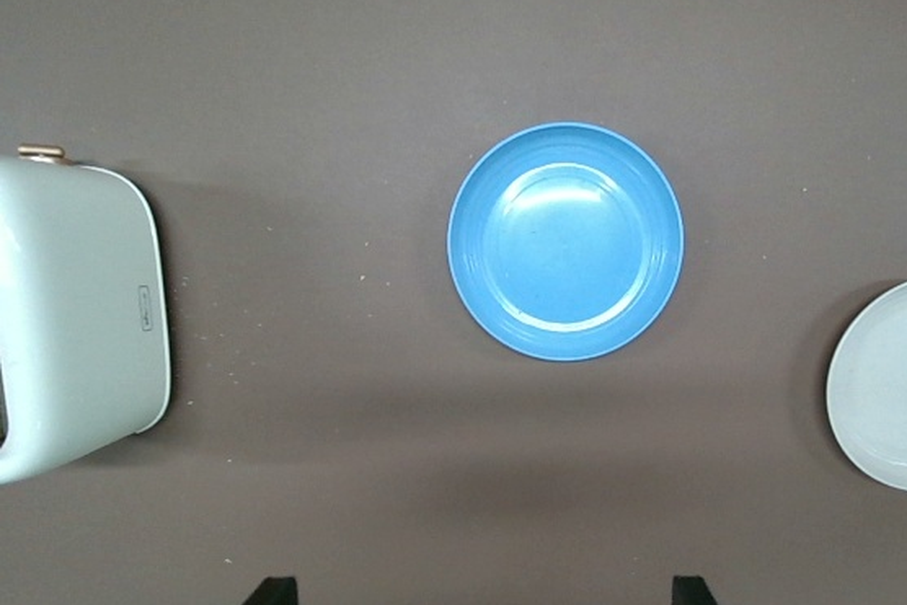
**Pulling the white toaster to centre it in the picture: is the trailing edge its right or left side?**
Left

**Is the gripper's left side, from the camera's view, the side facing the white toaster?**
Yes

